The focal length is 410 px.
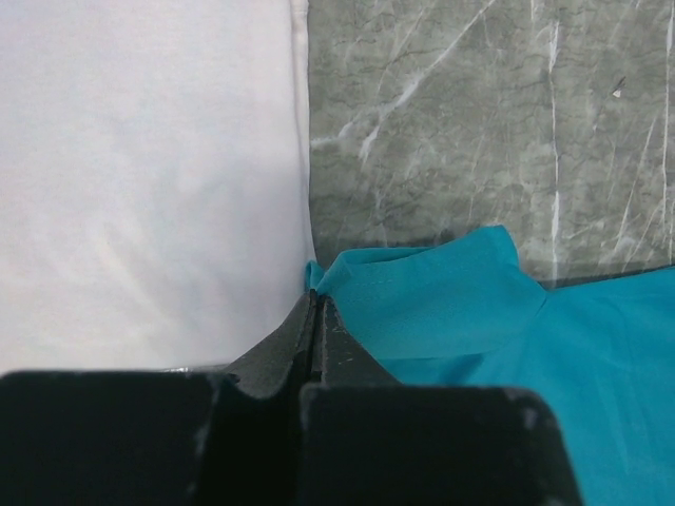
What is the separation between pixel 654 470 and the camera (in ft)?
0.990

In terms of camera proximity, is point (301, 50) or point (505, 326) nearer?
point (301, 50)

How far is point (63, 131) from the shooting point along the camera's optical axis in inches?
7.29

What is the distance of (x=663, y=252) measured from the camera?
0.312 metres

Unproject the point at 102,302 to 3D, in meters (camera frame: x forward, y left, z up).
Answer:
(0.196, 0.111, -0.022)

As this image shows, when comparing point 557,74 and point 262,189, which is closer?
point 262,189

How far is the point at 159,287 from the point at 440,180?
6.80 inches

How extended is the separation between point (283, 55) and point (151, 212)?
0.334ft

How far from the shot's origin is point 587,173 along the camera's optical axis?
0.937ft

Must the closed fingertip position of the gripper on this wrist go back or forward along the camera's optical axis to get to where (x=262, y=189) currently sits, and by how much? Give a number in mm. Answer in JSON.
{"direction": "forward", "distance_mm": 62}

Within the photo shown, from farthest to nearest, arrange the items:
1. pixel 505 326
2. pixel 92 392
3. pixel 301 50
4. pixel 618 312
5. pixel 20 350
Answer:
pixel 618 312 → pixel 505 326 → pixel 301 50 → pixel 20 350 → pixel 92 392

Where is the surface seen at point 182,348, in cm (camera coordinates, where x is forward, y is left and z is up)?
(21.1, 7.9, -4.8)

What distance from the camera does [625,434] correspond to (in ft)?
0.981

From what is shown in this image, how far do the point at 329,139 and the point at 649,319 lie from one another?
267 mm

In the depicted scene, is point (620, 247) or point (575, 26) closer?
point (575, 26)

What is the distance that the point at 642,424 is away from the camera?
0.301 metres

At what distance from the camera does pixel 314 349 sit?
0.321 ft

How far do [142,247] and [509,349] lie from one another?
22.8 centimetres

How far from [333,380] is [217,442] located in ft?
0.135

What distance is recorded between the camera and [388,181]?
24.8cm

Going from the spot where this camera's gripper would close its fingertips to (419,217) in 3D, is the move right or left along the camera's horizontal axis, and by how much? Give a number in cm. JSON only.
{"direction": "right", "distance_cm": 5.7}

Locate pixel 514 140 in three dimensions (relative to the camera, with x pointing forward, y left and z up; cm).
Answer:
(26.8, -11.6, 7.5)

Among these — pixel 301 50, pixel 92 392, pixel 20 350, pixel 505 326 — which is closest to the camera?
pixel 92 392

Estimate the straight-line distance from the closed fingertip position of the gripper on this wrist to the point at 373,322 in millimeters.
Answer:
91

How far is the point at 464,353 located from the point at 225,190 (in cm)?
16.5

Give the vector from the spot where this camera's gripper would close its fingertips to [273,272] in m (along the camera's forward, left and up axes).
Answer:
(0.067, 0.027, 0.009)

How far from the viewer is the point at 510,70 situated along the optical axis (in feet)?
0.858
